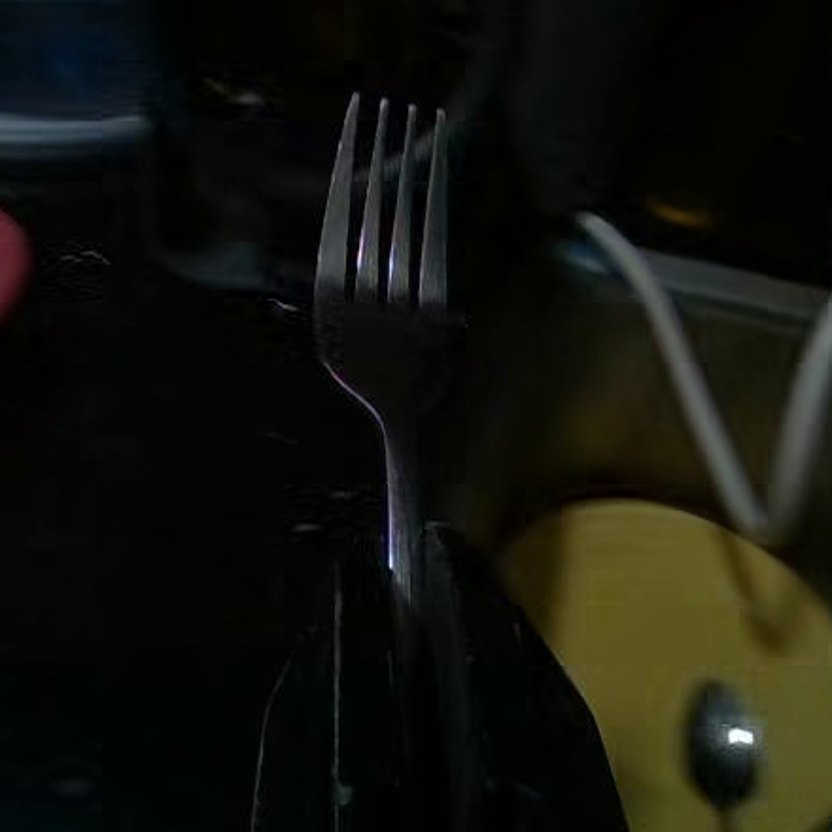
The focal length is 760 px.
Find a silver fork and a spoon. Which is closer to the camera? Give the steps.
Silver fork: pixel (399, 261), depth ≈ 14.0 cm
Spoon: pixel (723, 732), depth ≈ 40.6 cm
Compare the depths: 14.0 < 40.6
Closer to the camera: silver fork
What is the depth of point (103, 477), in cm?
23.6
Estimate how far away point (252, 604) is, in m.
0.200
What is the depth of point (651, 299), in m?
0.442
